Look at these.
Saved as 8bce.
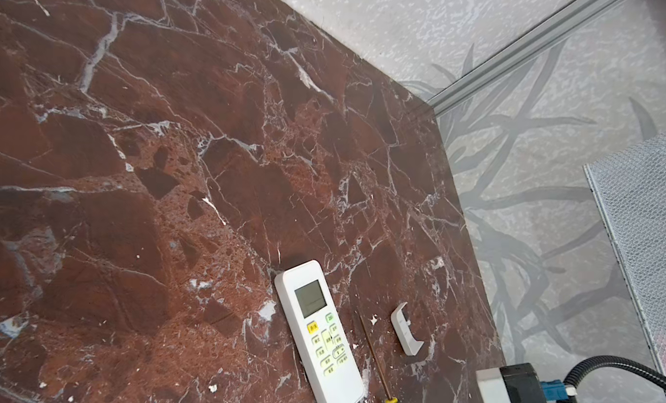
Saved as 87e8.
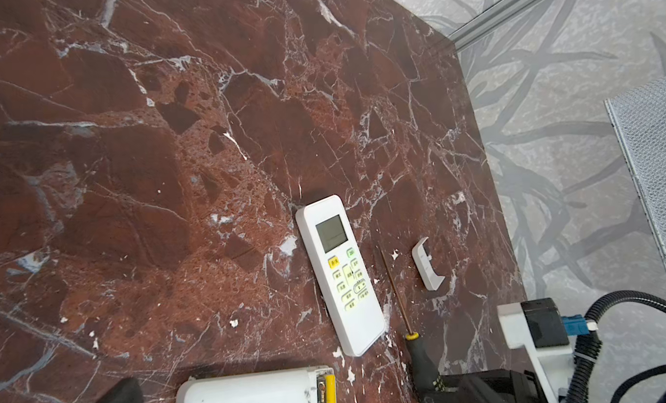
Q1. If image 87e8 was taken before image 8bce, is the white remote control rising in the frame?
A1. No.

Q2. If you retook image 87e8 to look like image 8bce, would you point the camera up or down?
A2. Up.

